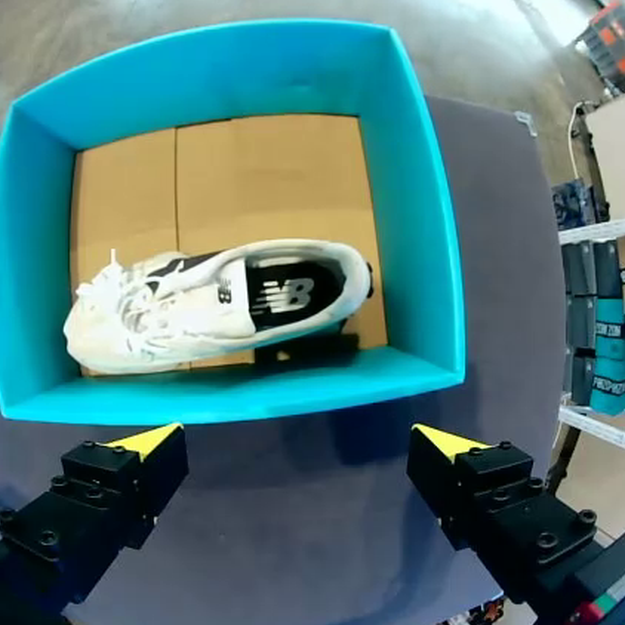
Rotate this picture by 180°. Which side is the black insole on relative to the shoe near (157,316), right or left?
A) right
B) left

B

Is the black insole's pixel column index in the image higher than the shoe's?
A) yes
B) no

A

